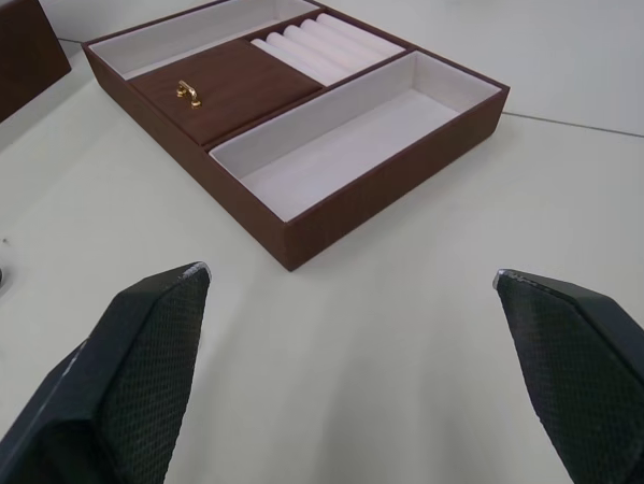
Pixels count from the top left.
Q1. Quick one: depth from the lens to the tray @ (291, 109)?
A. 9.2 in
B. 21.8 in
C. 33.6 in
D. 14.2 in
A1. A

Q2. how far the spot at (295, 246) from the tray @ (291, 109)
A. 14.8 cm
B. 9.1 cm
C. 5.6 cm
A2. B

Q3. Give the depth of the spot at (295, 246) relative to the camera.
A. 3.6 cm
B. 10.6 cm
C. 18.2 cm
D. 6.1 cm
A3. C

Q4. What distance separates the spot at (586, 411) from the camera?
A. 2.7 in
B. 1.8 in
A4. A

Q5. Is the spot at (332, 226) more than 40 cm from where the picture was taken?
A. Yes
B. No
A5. B

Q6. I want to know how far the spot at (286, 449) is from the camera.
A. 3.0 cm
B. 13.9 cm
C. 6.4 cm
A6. B

